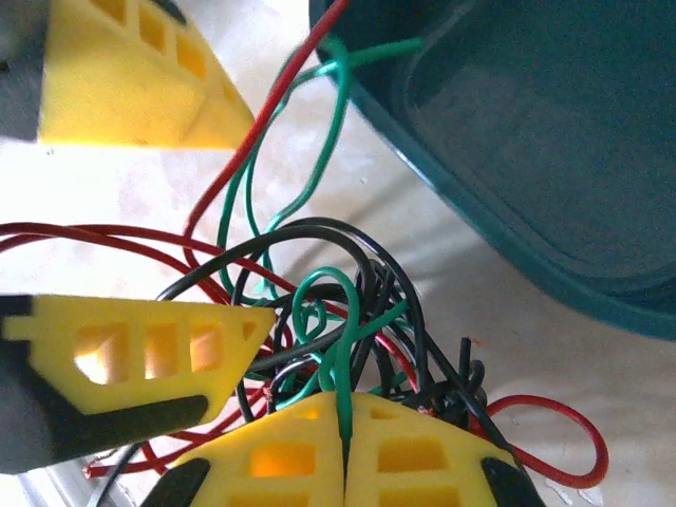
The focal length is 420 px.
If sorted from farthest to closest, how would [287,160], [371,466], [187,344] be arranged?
[287,160], [187,344], [371,466]

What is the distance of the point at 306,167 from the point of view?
19.0cm

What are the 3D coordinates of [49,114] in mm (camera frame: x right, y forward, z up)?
(-79, 112, 39)

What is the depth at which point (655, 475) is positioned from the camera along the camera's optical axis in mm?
135

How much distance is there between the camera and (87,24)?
0.089m

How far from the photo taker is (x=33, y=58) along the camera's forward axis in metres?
0.095

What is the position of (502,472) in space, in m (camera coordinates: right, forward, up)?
(0.024, 0.060, -0.031)

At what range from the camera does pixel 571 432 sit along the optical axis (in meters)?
0.144

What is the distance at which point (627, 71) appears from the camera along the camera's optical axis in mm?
153

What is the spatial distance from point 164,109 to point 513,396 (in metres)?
0.148

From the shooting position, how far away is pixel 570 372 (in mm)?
147

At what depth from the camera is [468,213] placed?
4.16 inches

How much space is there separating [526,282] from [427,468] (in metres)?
0.104

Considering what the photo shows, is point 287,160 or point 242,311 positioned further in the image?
point 287,160

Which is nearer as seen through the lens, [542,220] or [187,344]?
[187,344]

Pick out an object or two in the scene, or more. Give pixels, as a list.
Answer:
- green cable [340, 370]

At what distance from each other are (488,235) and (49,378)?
0.095m

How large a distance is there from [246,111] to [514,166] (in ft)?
0.337
